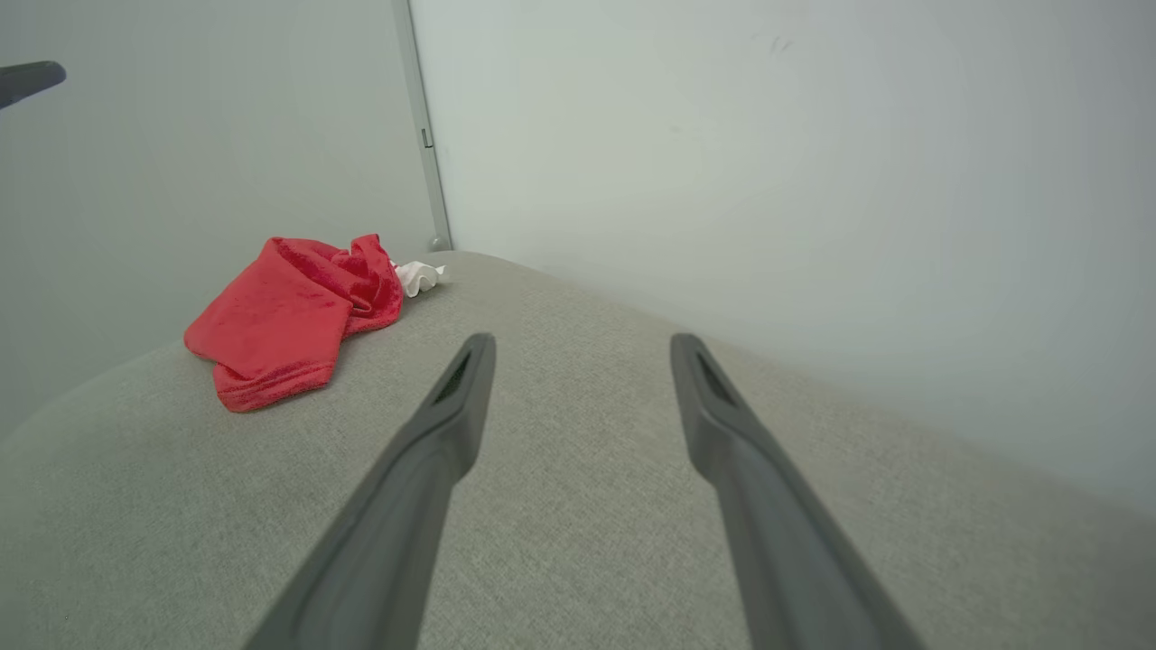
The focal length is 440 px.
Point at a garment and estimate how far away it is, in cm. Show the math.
Pixel: (314, 294)
Opposite edges: (216, 385), (378, 238)
Size in pixels = sqrt((378 - 216)^2 + (385 - 238)^2) = 219 px
True size ≈ 19.1 cm
Distance = focal length * true size / size in pixels = 440 * 19.1 / 219 = 38.4 cm
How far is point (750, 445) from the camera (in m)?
0.075
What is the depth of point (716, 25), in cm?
46.7
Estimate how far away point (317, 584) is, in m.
0.054
